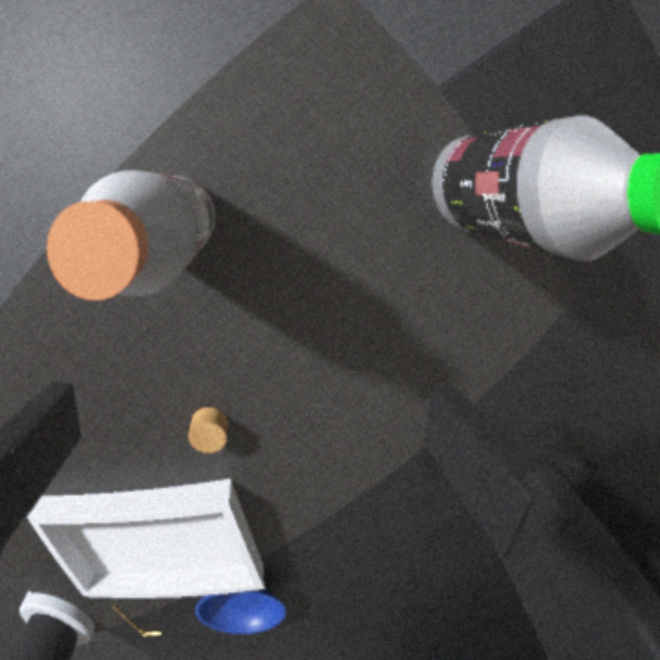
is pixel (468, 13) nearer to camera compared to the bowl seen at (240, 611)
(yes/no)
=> No
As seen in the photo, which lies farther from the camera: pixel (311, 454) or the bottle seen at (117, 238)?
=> Pixel (311, 454)
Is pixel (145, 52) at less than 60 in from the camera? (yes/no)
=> Yes
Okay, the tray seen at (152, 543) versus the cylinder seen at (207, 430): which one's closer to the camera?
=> The cylinder
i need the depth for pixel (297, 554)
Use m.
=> 0.351 m
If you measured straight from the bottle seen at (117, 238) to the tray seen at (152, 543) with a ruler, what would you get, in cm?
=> 31.9 cm
